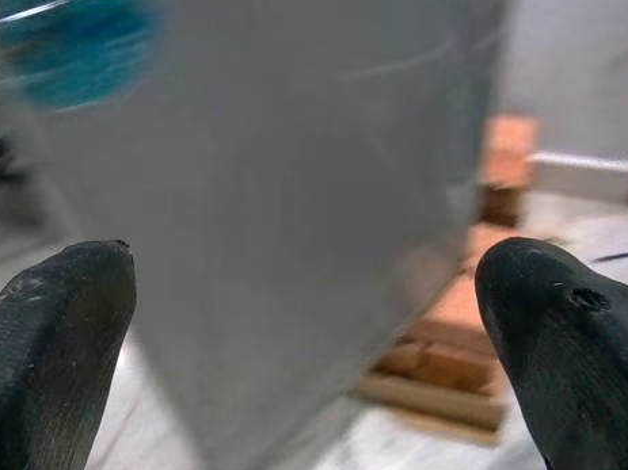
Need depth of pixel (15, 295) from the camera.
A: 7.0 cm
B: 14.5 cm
A

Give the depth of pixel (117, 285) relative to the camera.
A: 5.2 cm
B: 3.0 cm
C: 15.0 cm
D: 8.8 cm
D

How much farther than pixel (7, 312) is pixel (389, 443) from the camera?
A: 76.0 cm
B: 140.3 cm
A

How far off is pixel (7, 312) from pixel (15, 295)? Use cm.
0.4 cm

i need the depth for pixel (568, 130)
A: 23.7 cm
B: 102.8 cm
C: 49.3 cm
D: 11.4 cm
B

